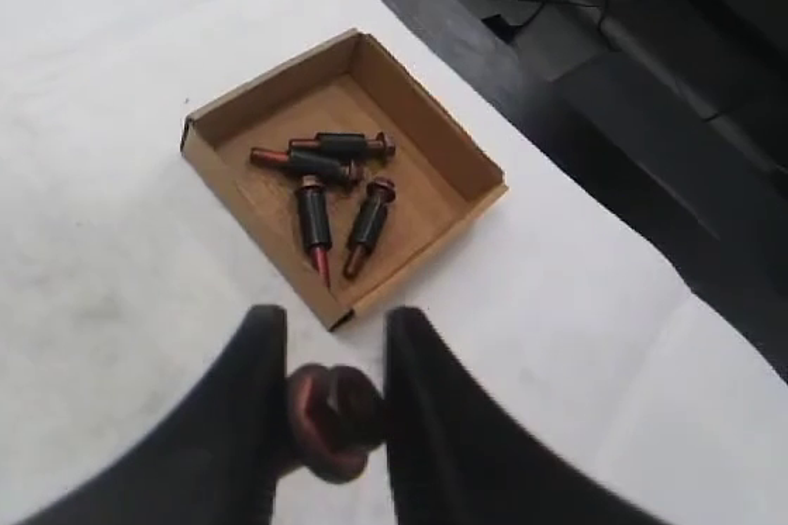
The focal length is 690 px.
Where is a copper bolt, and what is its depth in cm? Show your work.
Pixel: (331, 422)
Endpoints: (287, 423), (386, 423)
Apparent size = 386 - 287 = 99 px
Actual size: about 1.5 cm
Depth = focal length * actual size / apparent size = 690 * 1.5 / 99 = 10.5 cm
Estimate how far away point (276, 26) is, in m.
0.524
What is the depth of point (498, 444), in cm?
7.7
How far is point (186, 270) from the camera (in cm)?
40.3
